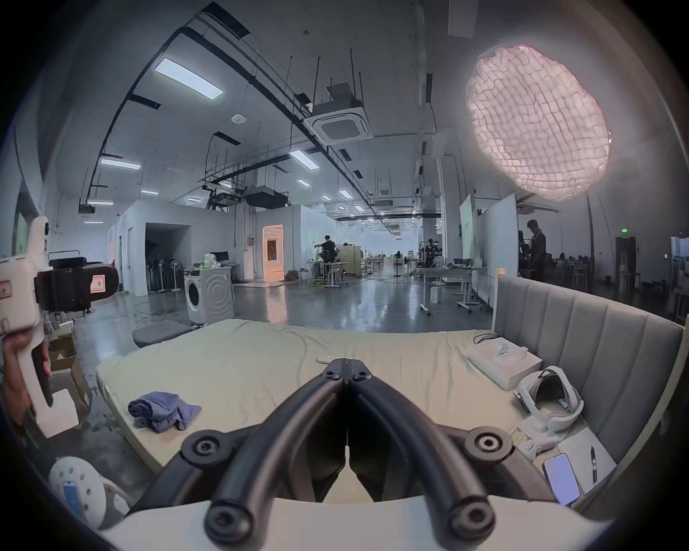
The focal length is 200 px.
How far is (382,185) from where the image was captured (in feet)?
23.830

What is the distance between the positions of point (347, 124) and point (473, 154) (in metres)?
4.783

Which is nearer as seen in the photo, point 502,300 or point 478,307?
point 502,300

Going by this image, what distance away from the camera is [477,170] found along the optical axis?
5.044 meters

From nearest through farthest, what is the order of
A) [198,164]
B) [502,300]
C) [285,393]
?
[285,393] < [502,300] < [198,164]

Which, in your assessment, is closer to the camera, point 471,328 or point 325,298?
point 471,328

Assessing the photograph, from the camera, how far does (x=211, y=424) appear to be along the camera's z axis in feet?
1.352

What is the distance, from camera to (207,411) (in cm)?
46.2

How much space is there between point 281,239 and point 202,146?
472.3 centimetres

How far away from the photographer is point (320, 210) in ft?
25.210

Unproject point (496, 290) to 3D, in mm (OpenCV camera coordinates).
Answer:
(934, 90, 1030)

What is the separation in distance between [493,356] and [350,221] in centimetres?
712.0

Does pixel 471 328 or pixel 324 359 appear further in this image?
pixel 471 328

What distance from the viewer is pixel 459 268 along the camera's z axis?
3.148 m

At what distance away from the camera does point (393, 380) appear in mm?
705

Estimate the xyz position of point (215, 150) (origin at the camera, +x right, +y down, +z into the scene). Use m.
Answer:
(-4.563, -4.437, 5.407)

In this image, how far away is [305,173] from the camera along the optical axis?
726.1 centimetres

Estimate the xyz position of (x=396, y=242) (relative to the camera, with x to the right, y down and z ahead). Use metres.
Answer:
(1.856, -1.173, 7.038)

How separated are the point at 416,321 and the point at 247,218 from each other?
7.392m

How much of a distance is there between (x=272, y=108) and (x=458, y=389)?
21.281 feet

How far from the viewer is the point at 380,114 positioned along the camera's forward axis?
472.8 cm

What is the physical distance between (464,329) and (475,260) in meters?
1.663

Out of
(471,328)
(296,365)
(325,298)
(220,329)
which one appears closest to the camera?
(296,365)
